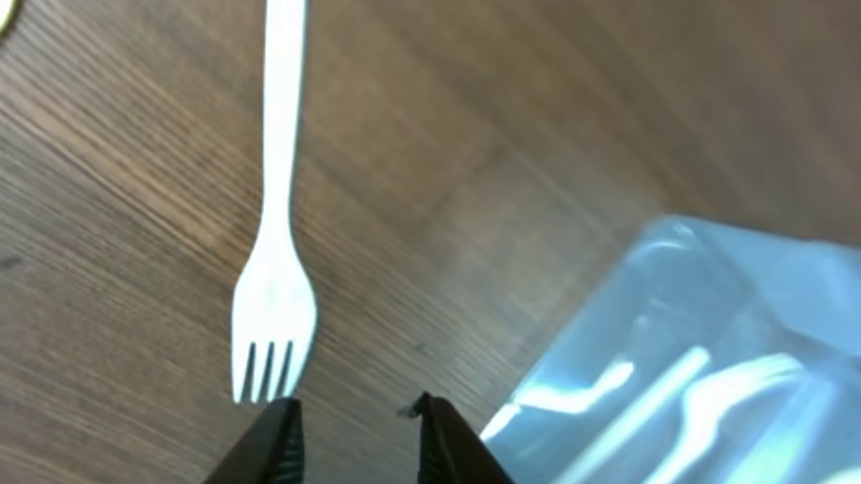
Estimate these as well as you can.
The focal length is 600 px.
In the image, does the utensil at column 739, row 381 appear to the left of the gripper? Return a boolean.

False

Horizontal position check: is the white plastic fork at column 273, row 325 right or left of the utensil at column 739, row 381 in the image?

Left

